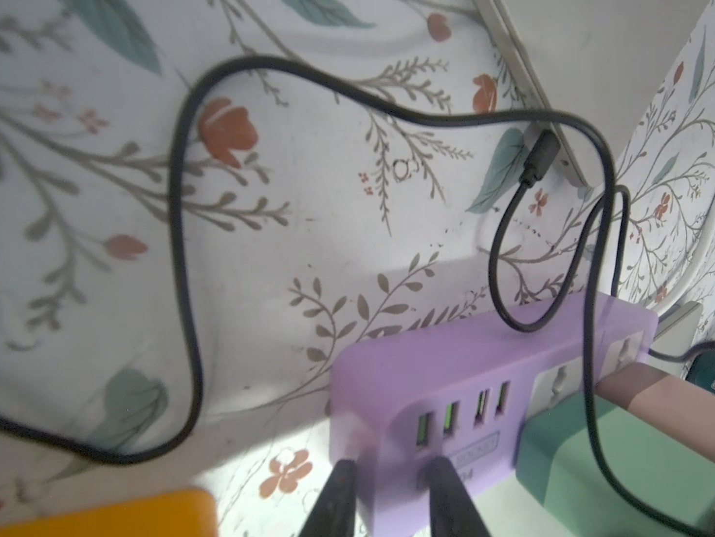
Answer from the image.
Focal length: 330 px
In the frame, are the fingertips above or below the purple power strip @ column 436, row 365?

below

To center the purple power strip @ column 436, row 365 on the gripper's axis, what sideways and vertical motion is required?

1.0 centimetres right; 2.6 centimetres up

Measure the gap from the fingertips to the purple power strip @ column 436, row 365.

3.1 centimetres

